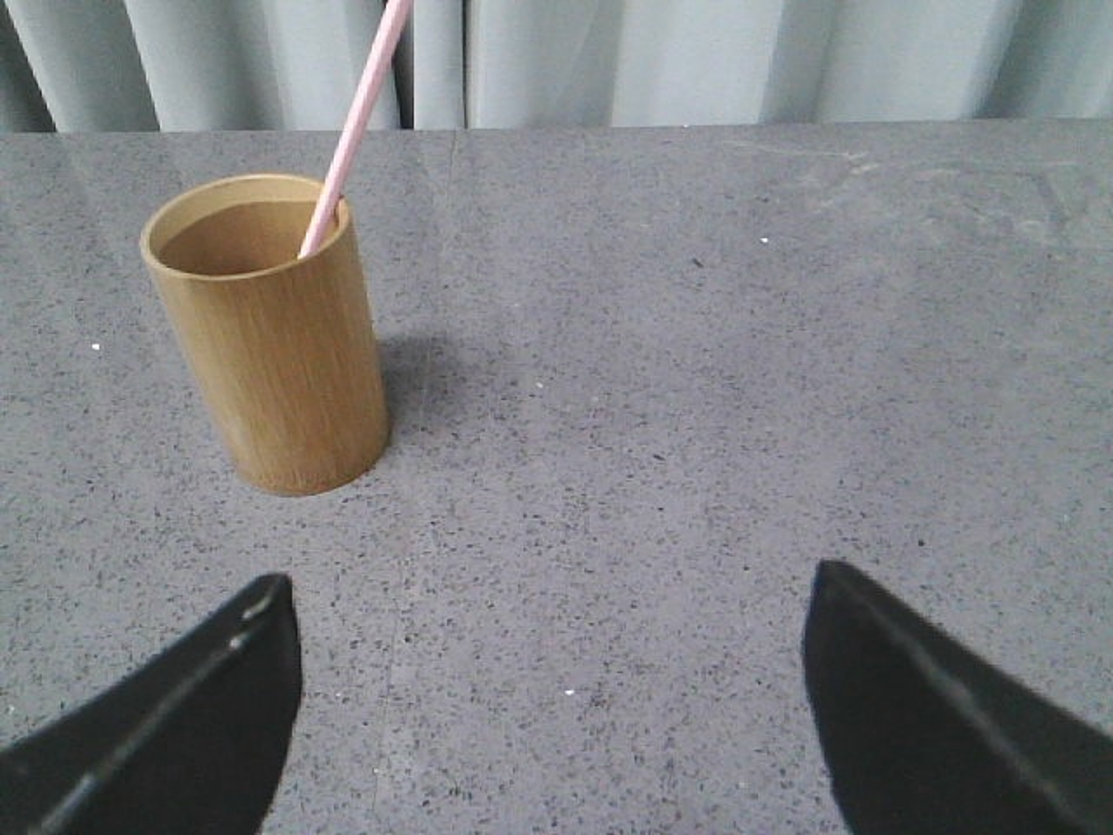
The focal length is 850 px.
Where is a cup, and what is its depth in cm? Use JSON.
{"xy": [272, 322], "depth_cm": 33.6}
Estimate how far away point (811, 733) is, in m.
0.327
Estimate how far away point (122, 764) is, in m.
0.071
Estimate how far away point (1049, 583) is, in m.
0.375
